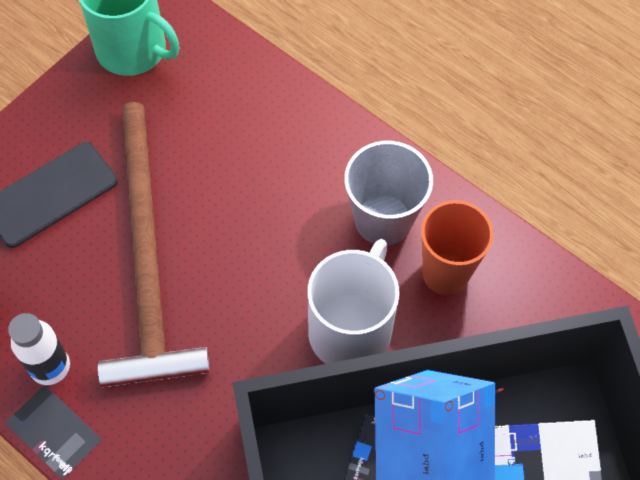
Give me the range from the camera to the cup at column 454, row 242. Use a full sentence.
Along the camera's viewing axis, the cup at column 454, row 242 is 1148 millimeters out.
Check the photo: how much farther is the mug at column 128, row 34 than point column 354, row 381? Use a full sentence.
Along the optical axis, the mug at column 128, row 34 is offset behind point column 354, row 381 by 188 millimeters.
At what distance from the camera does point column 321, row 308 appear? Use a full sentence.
The camera sees point column 321, row 308 at a depth of 1141 millimeters.
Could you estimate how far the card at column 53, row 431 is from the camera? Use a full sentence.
Along the camera's viewing axis, the card at column 53, row 431 is 1084 millimeters out.
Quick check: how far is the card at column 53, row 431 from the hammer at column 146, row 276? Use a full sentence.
From the card at column 53, row 431 to the hammer at column 146, row 276 it is 183 millimeters.
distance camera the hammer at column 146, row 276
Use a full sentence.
The hammer at column 146, row 276 has a depth from the camera of 1132 millimeters.
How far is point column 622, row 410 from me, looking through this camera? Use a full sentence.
In camera coordinates, point column 622, row 410 has a depth of 1051 millimeters.
